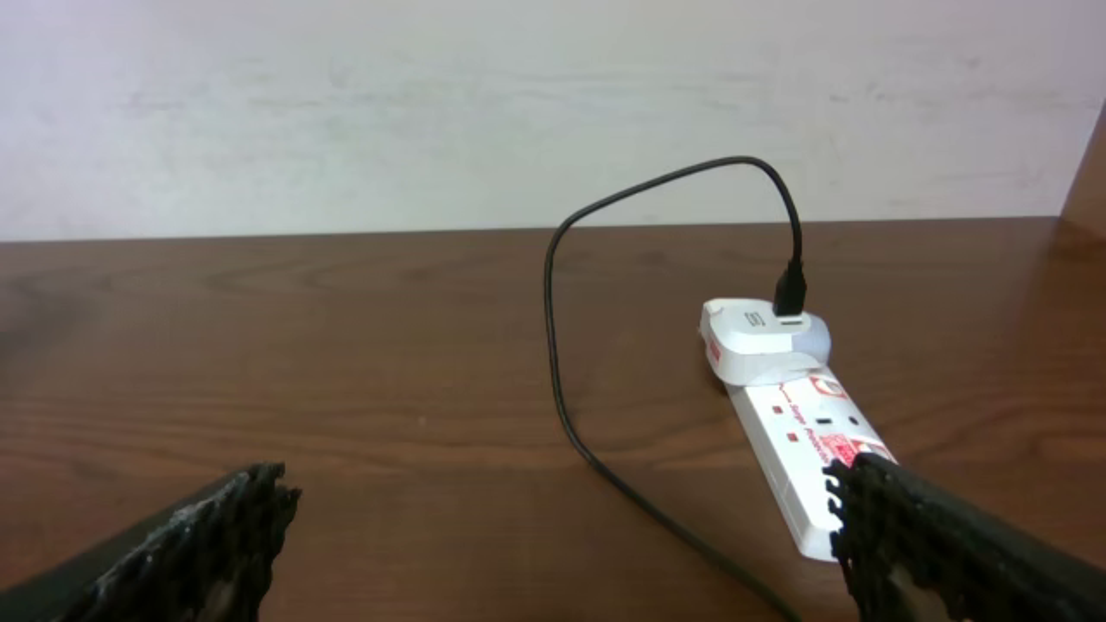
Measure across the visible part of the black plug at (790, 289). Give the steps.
Actual size ≈ 3.4 cm
Edge pixels: (786, 315), (795, 262)
Apparent size = sqrt((795 - 786)^2 + (315 - 262)^2) = 54 px
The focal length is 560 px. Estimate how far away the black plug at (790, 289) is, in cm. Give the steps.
Depth = focal length * actual size / apparent size = 560 * 3.4 / 54 = 35.3 cm
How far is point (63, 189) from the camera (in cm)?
59.8
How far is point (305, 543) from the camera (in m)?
0.280
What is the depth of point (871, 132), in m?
0.564
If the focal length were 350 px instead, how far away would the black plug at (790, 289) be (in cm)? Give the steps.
Depth = focal length * actual size / apparent size = 350 * 3.4 / 54 = 22.0 cm
